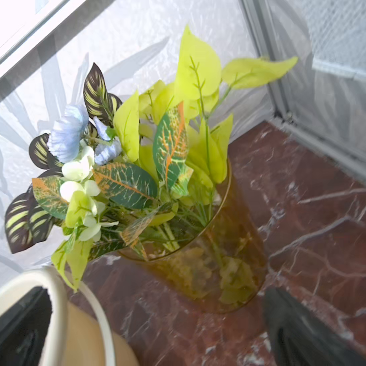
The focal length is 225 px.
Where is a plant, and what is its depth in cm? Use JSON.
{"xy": [137, 180], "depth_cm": 23.1}
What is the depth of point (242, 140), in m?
0.499
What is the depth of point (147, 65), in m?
0.454
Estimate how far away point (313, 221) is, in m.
0.312
